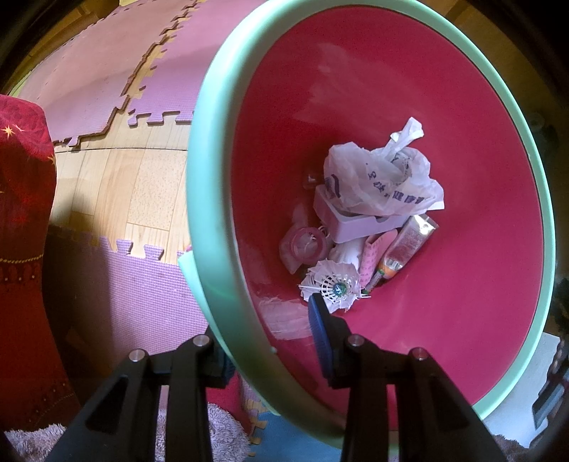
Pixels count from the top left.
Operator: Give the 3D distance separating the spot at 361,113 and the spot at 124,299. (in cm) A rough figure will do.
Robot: I'd say 40 centimeters.
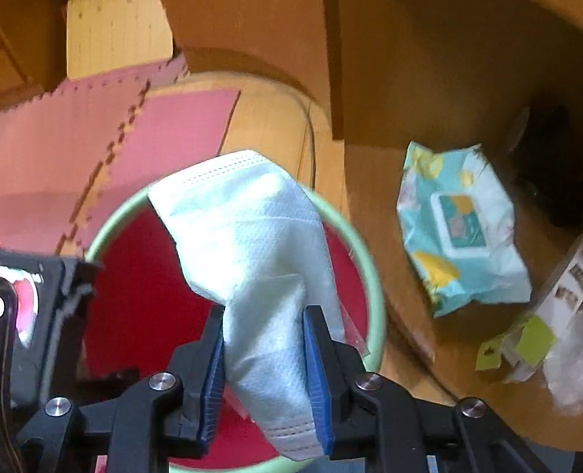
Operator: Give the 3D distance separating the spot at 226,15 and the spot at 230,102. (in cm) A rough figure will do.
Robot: I'd say 20 centimeters.
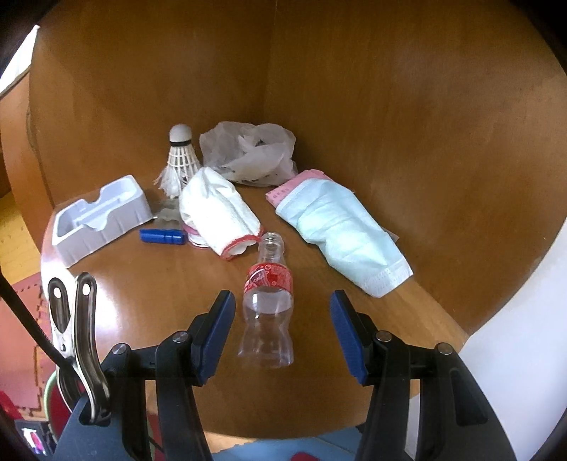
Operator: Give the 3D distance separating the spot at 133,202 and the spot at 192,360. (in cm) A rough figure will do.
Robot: I'd say 17 centimeters.
